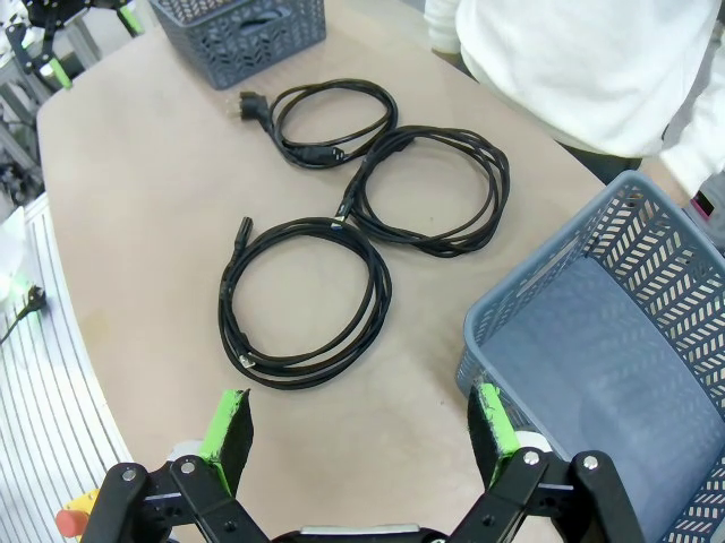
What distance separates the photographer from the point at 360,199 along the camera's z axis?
1.371ft

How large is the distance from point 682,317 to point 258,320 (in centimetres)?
41.4

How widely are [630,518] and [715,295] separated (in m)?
0.316

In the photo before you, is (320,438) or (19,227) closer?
(320,438)

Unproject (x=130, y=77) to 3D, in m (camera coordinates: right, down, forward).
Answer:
(-0.418, -0.368, 0.589)

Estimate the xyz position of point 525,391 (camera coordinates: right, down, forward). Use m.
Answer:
(0.145, 0.099, 0.336)

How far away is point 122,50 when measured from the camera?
64.3 centimetres

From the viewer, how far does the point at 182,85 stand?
0.556 m

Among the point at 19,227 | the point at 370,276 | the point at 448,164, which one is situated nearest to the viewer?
the point at 370,276

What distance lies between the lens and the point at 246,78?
0.543 metres

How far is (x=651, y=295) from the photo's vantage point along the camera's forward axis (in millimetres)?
332

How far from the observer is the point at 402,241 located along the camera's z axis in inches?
15.30

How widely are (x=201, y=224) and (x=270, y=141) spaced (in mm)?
137

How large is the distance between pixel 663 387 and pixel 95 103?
92.0 centimetres

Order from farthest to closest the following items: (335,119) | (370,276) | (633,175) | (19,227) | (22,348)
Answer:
(19,227)
(22,348)
(335,119)
(370,276)
(633,175)

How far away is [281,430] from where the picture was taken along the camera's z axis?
1.118 ft

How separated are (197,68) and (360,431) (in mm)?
562

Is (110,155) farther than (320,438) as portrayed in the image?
Yes

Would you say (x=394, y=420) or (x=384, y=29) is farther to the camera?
(x=384, y=29)

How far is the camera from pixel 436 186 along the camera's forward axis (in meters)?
0.436

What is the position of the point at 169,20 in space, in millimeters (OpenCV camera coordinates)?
(-281, -379, 461)

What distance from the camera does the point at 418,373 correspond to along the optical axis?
1.163 feet

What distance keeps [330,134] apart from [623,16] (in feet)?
1.227
